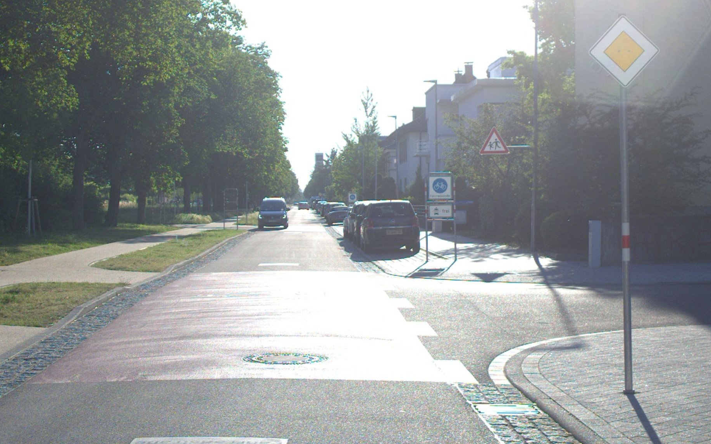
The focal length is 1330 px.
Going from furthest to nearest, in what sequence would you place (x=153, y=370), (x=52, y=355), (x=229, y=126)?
(x=229, y=126), (x=52, y=355), (x=153, y=370)

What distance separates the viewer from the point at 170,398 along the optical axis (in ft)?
35.5

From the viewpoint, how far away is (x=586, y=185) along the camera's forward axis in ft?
111

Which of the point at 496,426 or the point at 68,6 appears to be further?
the point at 68,6

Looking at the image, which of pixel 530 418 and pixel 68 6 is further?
pixel 68 6

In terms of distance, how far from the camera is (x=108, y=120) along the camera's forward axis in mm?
52827

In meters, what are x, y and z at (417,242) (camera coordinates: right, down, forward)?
(1.89, 0.61, 40.67)

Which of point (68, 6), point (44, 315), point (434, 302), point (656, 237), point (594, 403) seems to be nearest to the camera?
point (594, 403)

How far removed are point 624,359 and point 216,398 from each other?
458 centimetres

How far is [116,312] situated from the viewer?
18629 mm

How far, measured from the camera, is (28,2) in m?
33.4

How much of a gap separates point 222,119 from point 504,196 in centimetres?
2399

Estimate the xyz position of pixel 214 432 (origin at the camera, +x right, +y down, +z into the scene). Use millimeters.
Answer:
(-965, 1431, 9069)

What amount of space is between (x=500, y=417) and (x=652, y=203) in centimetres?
2464

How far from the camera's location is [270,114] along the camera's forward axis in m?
70.4

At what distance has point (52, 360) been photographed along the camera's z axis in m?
13.5

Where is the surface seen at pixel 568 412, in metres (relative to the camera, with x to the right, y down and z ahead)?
(1.63, 1.45, 10.20)

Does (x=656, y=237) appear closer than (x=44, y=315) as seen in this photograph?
No

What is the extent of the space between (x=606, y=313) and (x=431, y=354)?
207 inches

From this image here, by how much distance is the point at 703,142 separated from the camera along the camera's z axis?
33.6m

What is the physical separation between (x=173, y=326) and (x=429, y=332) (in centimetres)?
322

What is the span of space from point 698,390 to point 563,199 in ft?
80.0

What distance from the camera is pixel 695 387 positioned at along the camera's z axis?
1116cm
